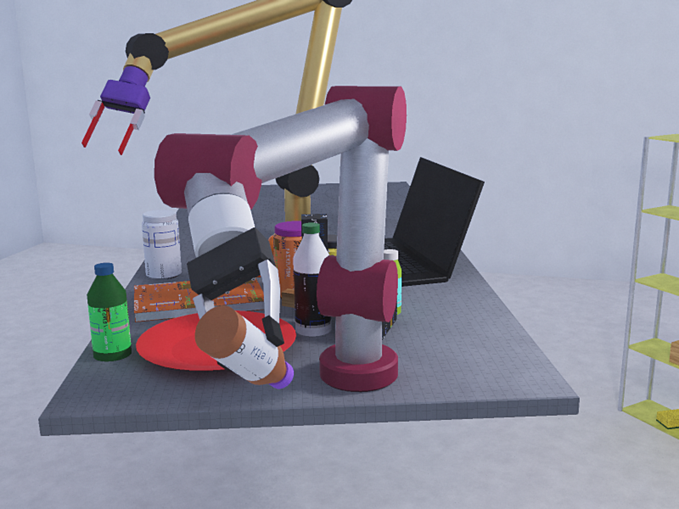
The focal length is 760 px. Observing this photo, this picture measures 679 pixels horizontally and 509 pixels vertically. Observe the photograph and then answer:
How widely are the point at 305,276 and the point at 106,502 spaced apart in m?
1.462

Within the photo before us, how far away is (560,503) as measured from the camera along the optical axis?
7.709 feet

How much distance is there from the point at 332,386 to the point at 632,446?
191.0cm

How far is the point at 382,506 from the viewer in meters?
2.344

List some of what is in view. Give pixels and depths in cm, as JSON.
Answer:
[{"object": "bottle", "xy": [242, 348], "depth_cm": 72.7}, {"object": "jar", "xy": [161, 244], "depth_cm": 164.0}, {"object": "book", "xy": [182, 303], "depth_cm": 146.2}]

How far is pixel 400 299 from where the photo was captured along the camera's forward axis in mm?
1438

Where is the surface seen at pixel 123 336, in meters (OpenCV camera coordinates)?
(-0.354, 0.134, 1.248)

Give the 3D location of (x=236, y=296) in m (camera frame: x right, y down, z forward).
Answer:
(-0.203, 0.083, 1.497)

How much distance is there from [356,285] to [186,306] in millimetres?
471

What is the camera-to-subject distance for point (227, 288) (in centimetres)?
83.5

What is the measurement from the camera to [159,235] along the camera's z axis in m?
1.633

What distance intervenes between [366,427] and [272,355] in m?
2.128

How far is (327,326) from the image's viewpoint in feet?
4.425

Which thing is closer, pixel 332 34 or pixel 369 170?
pixel 369 170

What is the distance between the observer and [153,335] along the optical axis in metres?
1.308

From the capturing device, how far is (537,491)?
7.915ft

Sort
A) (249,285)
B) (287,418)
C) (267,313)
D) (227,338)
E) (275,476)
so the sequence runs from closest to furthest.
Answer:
1. (227,338)
2. (267,313)
3. (287,418)
4. (249,285)
5. (275,476)

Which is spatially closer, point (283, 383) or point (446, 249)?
point (283, 383)
